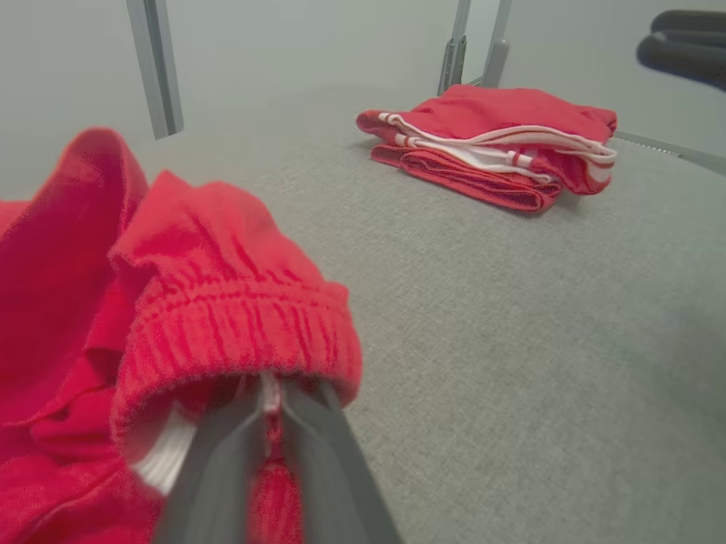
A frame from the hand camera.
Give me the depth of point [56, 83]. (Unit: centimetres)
~53.7 centimeters.
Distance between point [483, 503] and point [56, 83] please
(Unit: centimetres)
~67.0 centimeters.
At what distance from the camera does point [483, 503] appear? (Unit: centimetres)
~16.6 centimeters.
